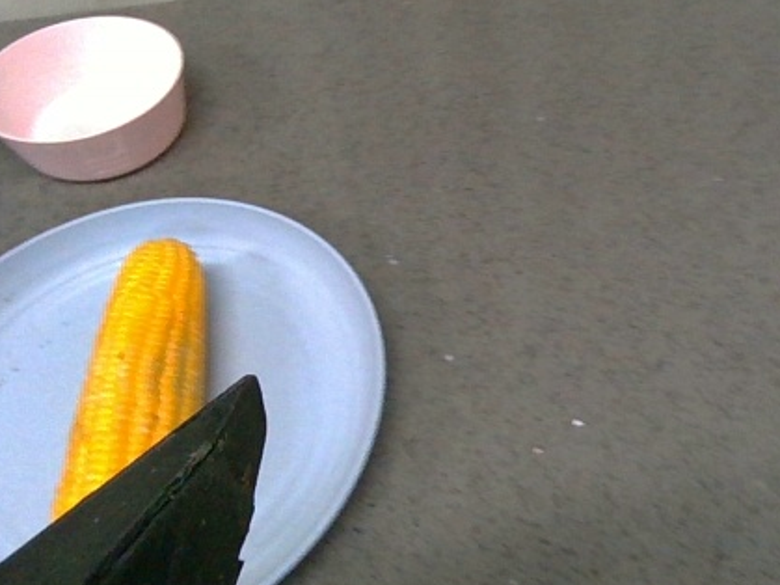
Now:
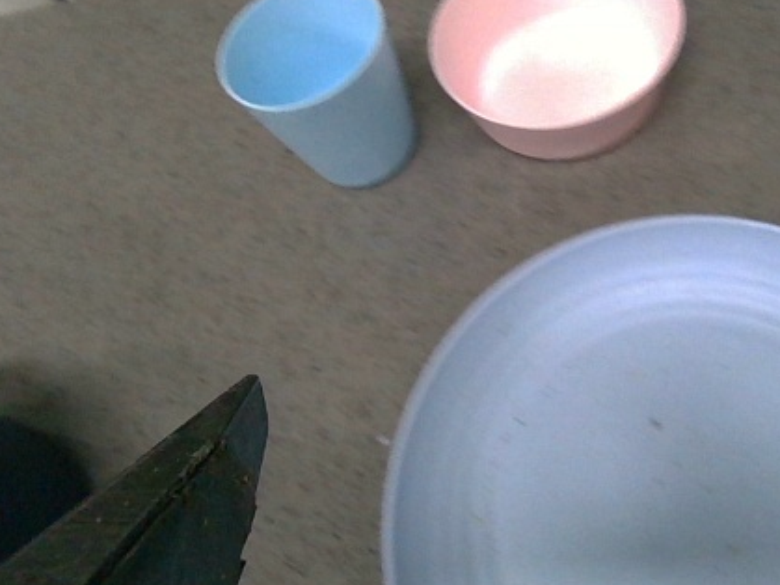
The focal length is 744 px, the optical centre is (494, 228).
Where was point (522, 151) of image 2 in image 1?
[58, 175]
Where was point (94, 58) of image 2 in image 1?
out of view
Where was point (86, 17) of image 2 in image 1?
out of view
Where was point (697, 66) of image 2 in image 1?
[216, 115]
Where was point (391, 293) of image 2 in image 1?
out of view
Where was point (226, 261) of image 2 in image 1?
out of view
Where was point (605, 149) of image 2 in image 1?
[130, 172]
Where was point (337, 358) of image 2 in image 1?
out of view
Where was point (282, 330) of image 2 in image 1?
out of view
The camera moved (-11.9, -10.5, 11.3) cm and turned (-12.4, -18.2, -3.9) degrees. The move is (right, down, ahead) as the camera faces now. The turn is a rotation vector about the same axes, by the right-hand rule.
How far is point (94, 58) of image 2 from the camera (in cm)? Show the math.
Match in image 1: out of view, so can't triangulate
Depth ≈ 47.3 cm
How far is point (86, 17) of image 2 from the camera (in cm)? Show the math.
Match in image 1: out of view, so can't triangulate
Depth ≈ 49.6 cm
